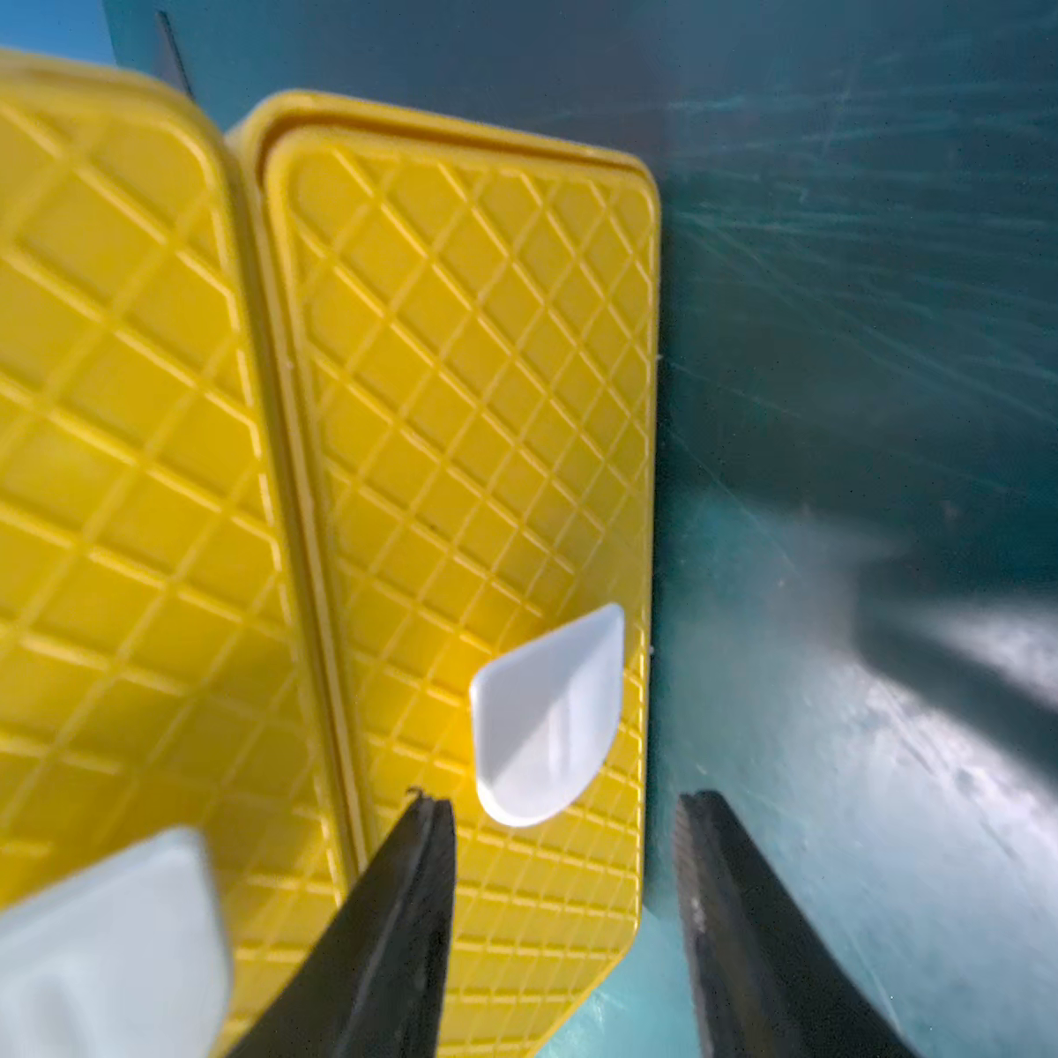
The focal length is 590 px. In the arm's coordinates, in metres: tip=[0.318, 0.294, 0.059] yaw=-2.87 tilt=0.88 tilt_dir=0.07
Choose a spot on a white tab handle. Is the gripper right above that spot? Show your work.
White tab handle: pixel (549, 715)
Going straight down, the gripper lands at: (748, 720)
Error right in the picture ~ -0.013 m
Error up in the picture ~ 0.013 m
Picture right, in the arm's axes = (cos(yaw), sin(yaw)) = (cos(-2.87), sin(-2.87)) = (-0.963, -0.268)
Picture up, in the arm's axes = (-sin(yaw), cos(yaw)) = (0.268, -0.963)
Move = error right * picture right + error up * picture up = -0.013 * (-0.963, -0.268) + 0.013 * (0.268, -0.963) = (0.016, -0.009) m
Goal = tip + move = (0.318, 0.294) + (0.016, -0.009) = (0.334, 0.285) m
Length of the move = sqrt(0.016**2 + (-0.009)**2) = 0.018 m
Lined up (within 0.02 m)? 0.018 < 0.02, so yes
